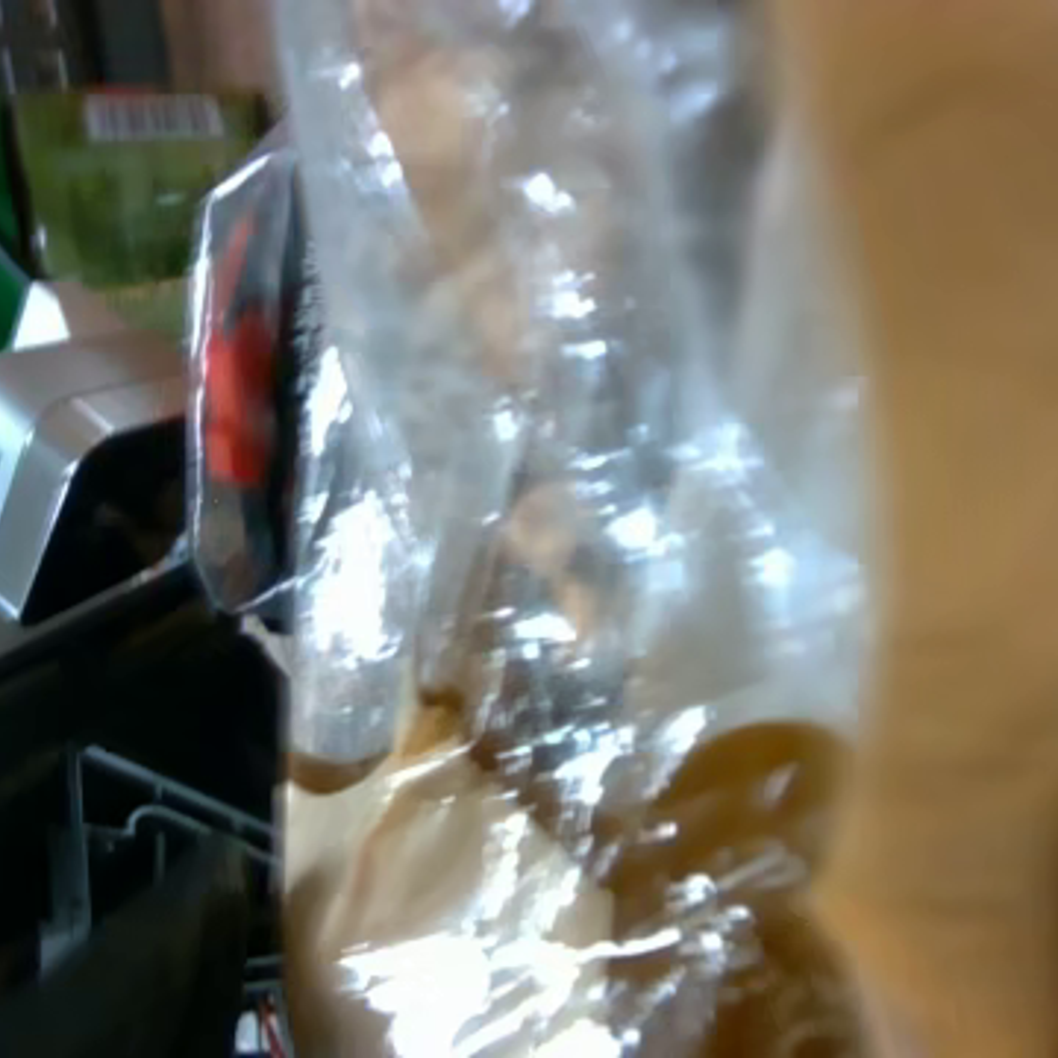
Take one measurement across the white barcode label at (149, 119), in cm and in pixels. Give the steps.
Real size ≈ 3.0 cm
Endpoints: (86, 119), (218, 119)
Apparent size = 218 - 86 = 132 px
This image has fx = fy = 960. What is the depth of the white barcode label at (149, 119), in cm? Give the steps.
Distance from the camera = focal length * real size / apparent size = 960 * 3.0 / 132 = 21.8 cm
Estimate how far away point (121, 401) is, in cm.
15.5
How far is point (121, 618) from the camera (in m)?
0.189
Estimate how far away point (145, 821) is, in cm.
17.2
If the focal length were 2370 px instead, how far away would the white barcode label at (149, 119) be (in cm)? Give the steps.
Distance from the camera = focal length * real size / apparent size = 2370 * 3.0 / 132 = 53.9 cm
